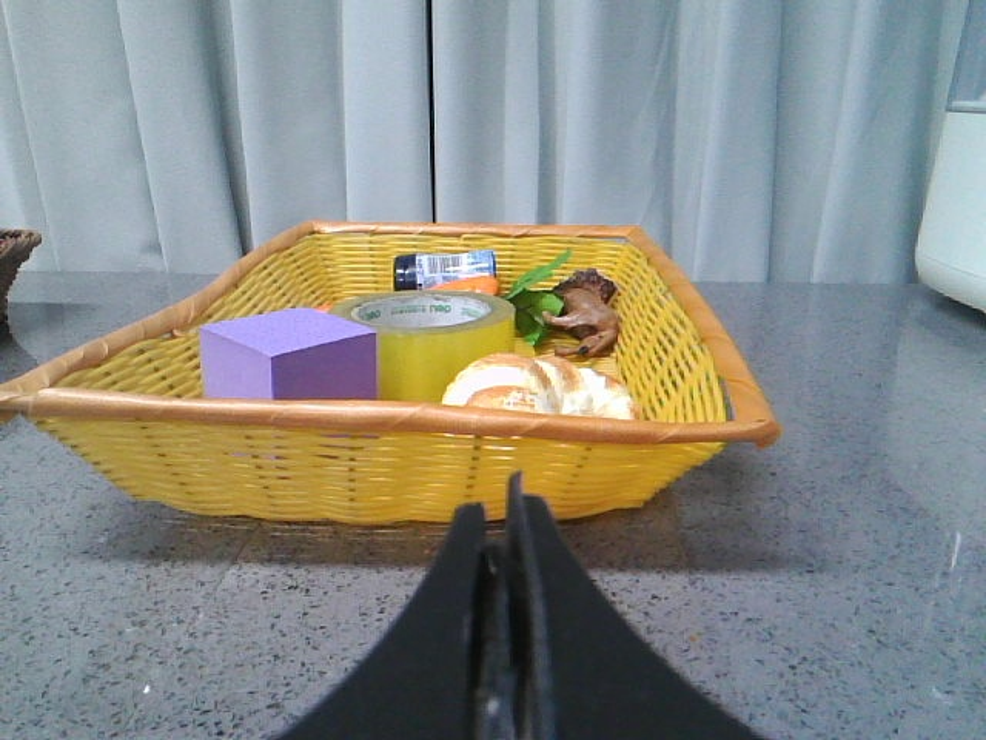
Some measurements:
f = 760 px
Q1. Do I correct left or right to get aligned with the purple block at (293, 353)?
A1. left

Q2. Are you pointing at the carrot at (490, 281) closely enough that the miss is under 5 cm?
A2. no

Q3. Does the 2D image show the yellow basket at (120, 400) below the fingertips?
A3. no

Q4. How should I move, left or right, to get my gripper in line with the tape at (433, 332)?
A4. left

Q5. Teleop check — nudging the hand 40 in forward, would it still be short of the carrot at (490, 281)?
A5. no

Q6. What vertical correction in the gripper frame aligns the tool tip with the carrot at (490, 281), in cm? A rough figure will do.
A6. down: 7 cm

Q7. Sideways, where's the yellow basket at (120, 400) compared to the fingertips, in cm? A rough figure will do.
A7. left: 13 cm

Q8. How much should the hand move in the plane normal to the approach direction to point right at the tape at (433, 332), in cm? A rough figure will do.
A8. left: 3 cm; down: 6 cm

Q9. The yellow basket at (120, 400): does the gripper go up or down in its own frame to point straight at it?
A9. down

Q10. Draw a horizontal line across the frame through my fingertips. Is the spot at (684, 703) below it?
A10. yes

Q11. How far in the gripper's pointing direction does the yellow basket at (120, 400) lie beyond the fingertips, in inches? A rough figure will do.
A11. about 6 in

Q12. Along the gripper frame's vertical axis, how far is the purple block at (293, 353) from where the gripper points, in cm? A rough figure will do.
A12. down: 4 cm

